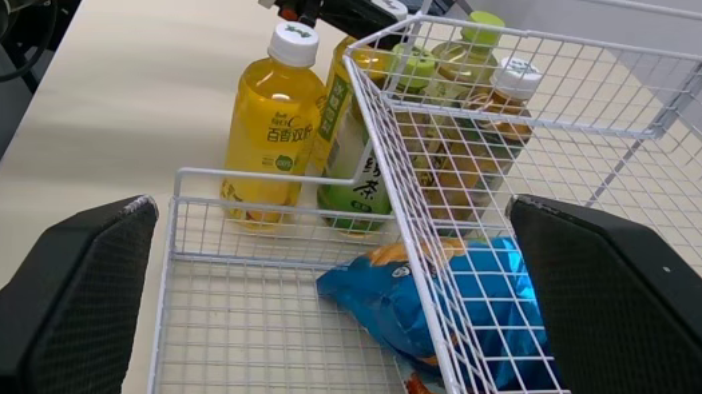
The range from the camera to the white cap located at (292, 46) is 307 mm.
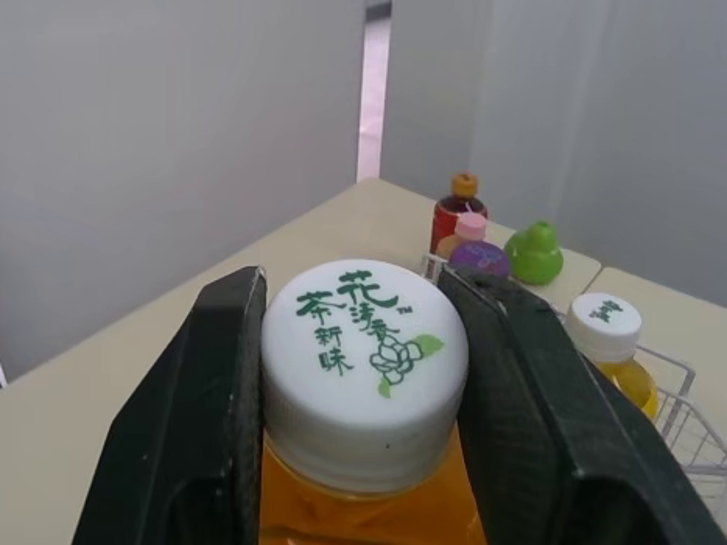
The range from the camera to the white cap located at (365, 341) is 83 mm.
